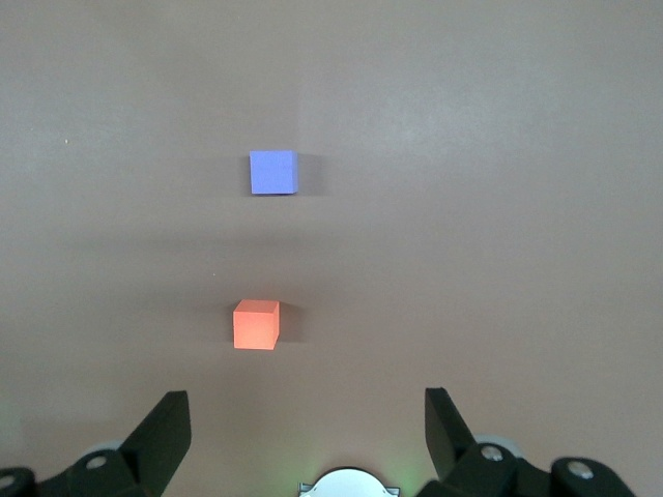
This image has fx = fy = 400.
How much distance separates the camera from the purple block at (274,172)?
57 centimetres
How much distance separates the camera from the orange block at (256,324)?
62 centimetres
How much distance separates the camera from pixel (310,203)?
63 centimetres
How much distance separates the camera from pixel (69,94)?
61 centimetres
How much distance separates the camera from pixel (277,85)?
60 centimetres
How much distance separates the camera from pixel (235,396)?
71 centimetres
